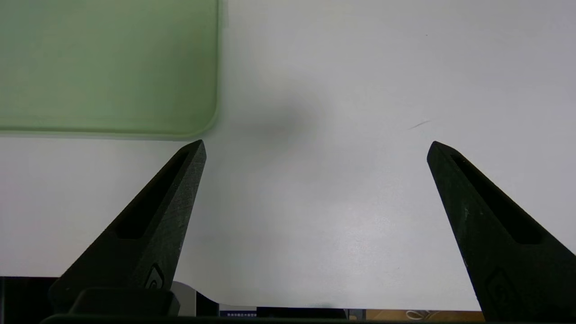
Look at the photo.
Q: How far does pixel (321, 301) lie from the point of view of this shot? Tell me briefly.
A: 0.29m, roughly.
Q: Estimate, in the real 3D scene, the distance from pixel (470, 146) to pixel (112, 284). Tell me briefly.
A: Estimated: 0.31m.
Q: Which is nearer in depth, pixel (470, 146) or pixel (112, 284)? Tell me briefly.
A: Pixel (112, 284), by the look of it.
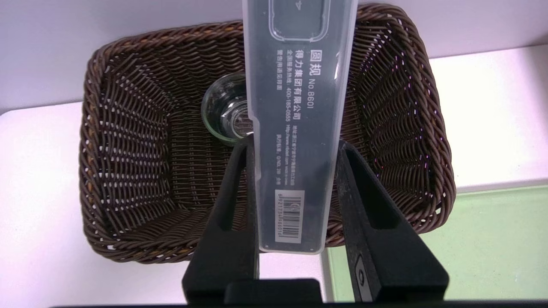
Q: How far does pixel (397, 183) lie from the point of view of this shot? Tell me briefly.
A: 0.26m, roughly.
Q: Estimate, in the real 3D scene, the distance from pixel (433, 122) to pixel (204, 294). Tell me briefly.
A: Estimated: 0.22m.
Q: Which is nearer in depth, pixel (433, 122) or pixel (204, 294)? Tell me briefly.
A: Pixel (204, 294), by the look of it.
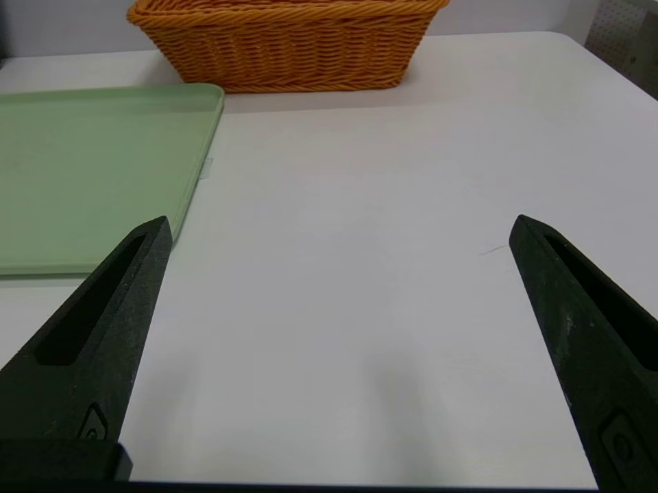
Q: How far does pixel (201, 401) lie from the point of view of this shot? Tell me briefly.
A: 0.20m, roughly.
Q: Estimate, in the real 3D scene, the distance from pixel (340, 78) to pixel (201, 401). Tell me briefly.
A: Estimated: 0.35m.
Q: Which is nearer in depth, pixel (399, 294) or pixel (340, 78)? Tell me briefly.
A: Pixel (399, 294), by the look of it.
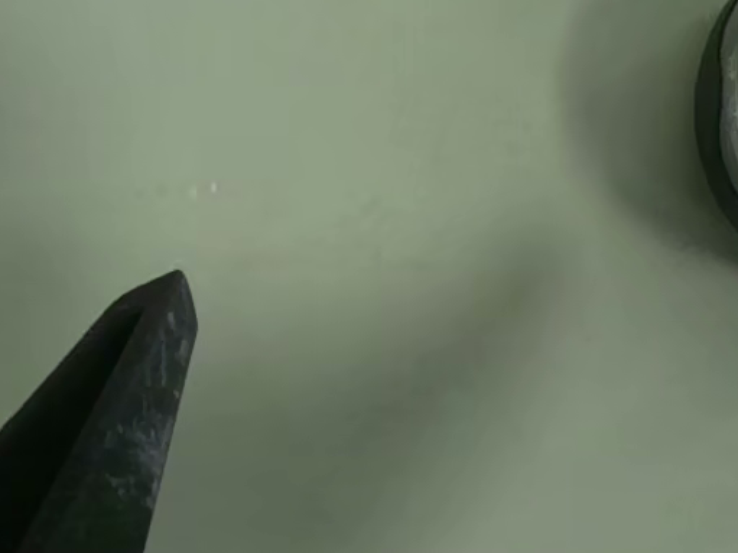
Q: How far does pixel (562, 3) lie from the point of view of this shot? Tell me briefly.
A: 0.20m, roughly.
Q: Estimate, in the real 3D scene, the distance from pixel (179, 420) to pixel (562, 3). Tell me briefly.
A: Estimated: 0.12m.
